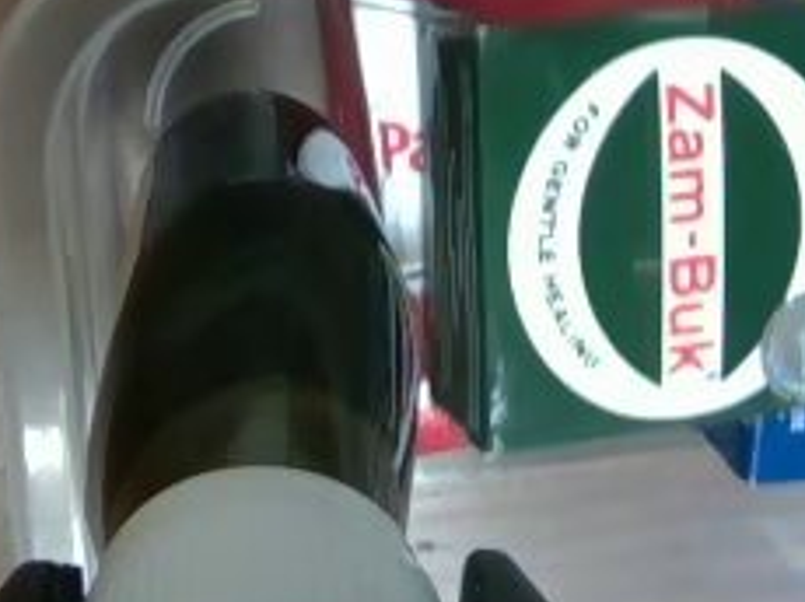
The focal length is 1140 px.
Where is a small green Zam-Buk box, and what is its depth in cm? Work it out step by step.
Location: (652, 131)
Edges: (649, 15), (649, 425)
Size in the image = 425 - 15 = 410 px
Real size ≈ 6.1 cm
Distance = focal length · real size / size in the image = 1140 · 6.1 / 410 = 17.0 cm
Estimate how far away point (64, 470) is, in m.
0.236
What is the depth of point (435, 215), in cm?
17.9
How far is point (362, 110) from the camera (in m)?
0.182
